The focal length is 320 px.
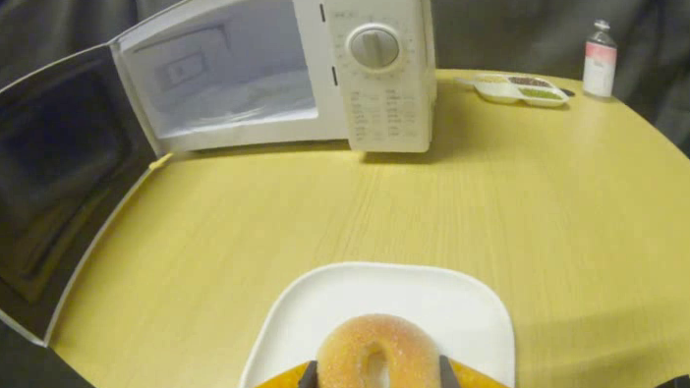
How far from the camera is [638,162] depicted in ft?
0.849

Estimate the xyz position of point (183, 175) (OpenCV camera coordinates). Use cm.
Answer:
(-21.7, -3.5, 38.3)

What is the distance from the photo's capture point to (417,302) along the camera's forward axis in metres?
0.166

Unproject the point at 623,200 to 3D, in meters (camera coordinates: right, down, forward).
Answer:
(0.262, -0.005, 0.212)

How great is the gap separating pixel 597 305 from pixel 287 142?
1.225 feet

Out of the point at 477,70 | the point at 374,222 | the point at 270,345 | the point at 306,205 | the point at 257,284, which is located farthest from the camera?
the point at 477,70

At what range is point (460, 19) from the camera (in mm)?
535

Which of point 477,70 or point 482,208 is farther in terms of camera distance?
point 477,70

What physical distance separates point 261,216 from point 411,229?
13.1 cm

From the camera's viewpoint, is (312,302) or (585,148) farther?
(585,148)

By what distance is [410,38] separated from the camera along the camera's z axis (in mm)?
218

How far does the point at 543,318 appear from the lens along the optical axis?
145 millimetres

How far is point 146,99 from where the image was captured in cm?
35.8

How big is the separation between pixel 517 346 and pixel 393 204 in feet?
0.514

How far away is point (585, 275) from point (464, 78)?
514mm

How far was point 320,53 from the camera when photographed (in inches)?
10.97

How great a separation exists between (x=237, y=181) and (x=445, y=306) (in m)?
0.263

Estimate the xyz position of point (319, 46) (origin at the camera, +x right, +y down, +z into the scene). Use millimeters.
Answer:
(-27, -163, 275)

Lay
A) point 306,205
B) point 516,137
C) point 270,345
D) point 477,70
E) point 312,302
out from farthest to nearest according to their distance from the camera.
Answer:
point 477,70 > point 516,137 > point 306,205 > point 312,302 > point 270,345

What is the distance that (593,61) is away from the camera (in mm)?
381

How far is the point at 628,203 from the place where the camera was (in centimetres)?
20.8

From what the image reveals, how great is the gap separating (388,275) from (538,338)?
102 millimetres
